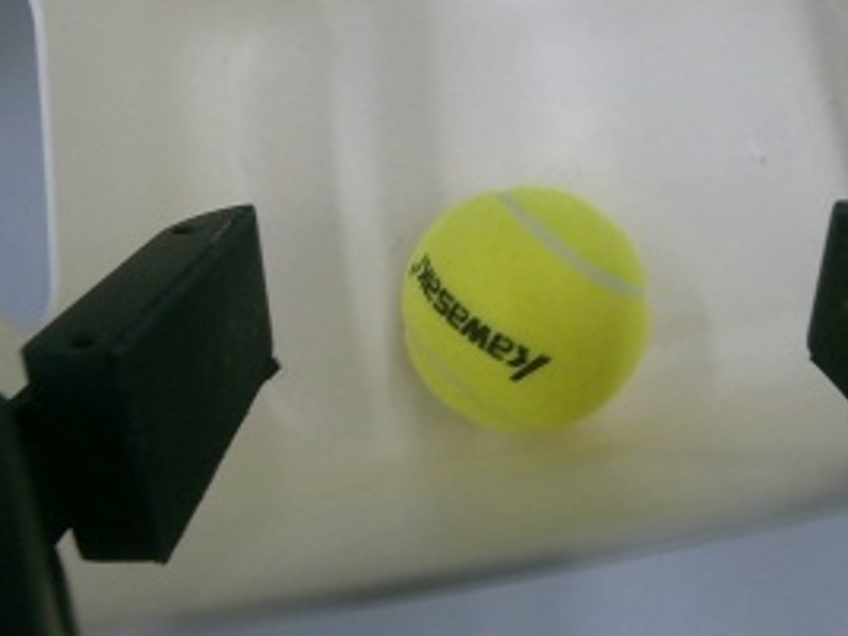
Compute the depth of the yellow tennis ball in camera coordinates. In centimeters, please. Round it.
18 cm.
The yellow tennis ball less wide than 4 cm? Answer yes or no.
No.
